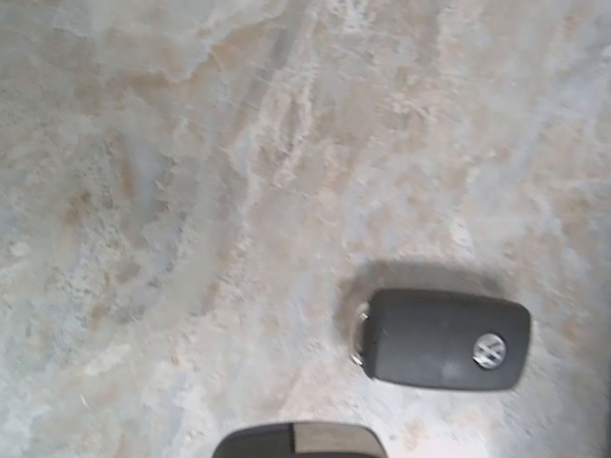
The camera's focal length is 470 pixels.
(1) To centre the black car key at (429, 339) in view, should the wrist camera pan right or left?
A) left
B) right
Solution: B
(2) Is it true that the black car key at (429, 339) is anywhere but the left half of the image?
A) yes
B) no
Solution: A
